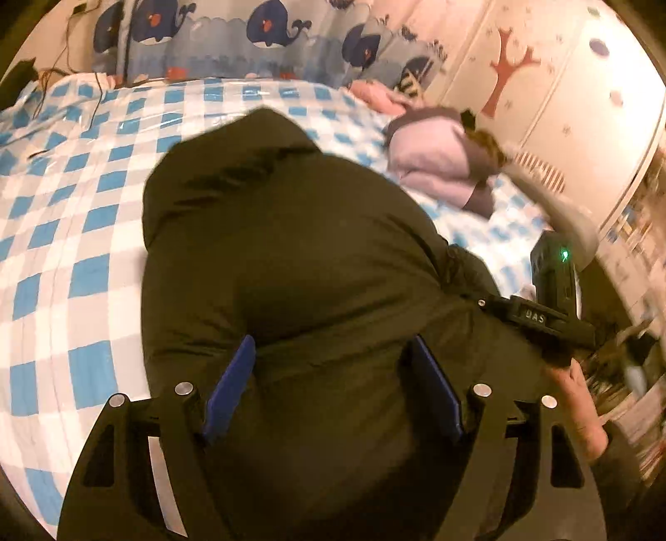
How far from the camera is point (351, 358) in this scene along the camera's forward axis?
0.105m

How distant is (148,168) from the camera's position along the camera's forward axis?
34.3 centimetres

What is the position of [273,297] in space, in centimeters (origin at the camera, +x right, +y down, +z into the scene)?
(-2.6, 1.2, 11.5)

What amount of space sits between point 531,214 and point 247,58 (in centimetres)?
118.2

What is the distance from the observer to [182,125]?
1.453 feet

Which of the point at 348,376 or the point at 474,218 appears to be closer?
the point at 348,376

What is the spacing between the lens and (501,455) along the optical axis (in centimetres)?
3.8

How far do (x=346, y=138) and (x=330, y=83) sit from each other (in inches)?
19.09

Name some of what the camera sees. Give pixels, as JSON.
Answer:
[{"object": "tree motif", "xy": [504, 73]}, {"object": "bulky dark olive puffer jacket", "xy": [312, 249]}, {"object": "blue-and-white checked bed cover", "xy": [75, 207]}, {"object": "whale-print curtain", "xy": [266, 37]}]

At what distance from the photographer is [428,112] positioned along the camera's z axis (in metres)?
0.609

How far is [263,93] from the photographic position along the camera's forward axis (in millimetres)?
590

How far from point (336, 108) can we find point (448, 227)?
52.5 cm

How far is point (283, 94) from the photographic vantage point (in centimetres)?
61.6

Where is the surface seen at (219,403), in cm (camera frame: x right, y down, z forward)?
(-3.3, 3.9, 6.4)

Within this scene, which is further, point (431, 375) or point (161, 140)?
point (161, 140)

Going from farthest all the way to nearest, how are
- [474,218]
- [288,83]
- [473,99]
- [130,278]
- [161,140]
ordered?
[473,99], [288,83], [474,218], [161,140], [130,278]

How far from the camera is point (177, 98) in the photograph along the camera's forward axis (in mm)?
466

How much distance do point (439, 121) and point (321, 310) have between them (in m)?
0.694
